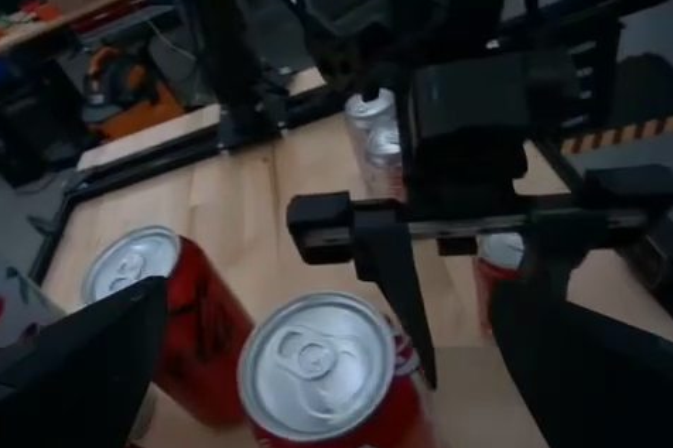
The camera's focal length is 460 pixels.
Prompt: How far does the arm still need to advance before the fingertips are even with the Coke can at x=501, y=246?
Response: 21.1 cm.

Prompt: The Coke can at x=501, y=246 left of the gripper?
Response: No.

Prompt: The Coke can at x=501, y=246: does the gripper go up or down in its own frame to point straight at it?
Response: Down.

